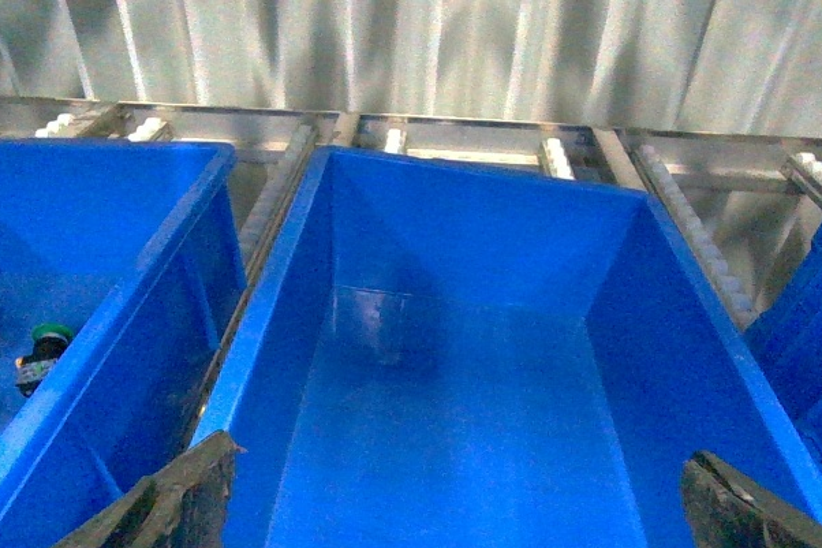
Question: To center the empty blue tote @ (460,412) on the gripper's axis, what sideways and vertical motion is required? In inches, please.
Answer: Right: 2 inches / down: 10 inches.

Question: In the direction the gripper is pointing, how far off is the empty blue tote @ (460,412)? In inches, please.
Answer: 14 inches.

